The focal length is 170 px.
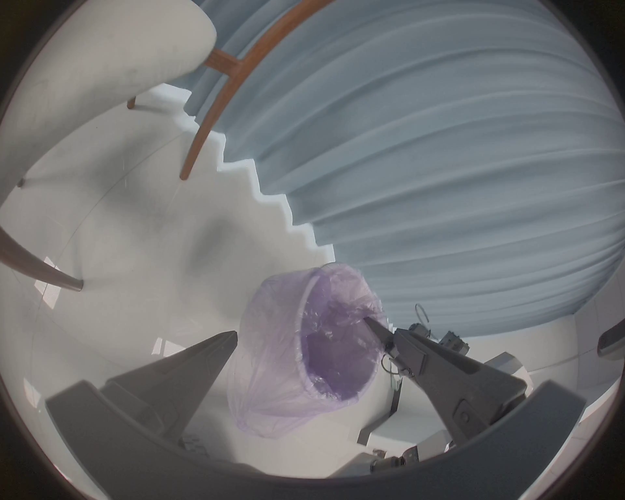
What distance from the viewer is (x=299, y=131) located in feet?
1.474

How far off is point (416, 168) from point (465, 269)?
0.673 m

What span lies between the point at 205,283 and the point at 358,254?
26.96 inches

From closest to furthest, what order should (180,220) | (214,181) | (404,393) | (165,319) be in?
(165,319), (180,220), (214,181), (404,393)

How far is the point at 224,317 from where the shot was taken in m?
0.461

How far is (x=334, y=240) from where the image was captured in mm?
771

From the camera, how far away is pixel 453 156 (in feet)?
1.145

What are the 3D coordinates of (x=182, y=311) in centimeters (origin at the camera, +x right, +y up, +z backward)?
(-35.1, -16.4, -36.6)

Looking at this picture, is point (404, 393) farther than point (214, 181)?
Yes

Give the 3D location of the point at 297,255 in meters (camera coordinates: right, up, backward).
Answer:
(-0.069, -0.022, -0.778)

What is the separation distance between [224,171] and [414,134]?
2.075 ft

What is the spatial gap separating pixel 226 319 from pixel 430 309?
4.473 feet

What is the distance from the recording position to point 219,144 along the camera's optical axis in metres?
0.518

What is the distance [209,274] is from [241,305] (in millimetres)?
151

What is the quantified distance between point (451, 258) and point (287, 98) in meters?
0.954

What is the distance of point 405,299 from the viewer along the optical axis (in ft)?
3.545

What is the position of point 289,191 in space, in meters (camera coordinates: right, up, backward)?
(-0.096, 0.246, -0.673)

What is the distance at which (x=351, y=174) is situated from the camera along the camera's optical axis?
535 millimetres

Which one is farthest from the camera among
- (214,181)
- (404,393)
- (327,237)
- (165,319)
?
(404,393)

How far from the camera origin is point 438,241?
0.620 meters

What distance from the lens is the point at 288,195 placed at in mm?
702

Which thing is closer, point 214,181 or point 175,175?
point 175,175
